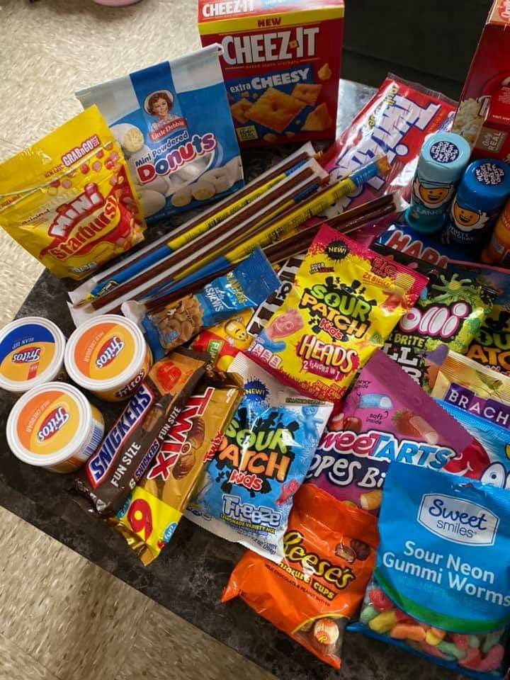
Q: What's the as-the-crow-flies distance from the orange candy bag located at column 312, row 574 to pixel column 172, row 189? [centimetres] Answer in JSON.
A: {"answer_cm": 44.0}
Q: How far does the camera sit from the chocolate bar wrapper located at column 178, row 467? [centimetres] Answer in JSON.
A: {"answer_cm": 81.5}
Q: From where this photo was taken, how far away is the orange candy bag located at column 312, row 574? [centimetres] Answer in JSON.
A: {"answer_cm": 77.8}
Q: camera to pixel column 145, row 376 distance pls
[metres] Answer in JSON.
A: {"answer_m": 0.850}
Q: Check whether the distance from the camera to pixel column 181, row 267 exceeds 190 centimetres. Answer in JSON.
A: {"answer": false}
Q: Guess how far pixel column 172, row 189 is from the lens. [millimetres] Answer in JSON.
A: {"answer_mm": 932}
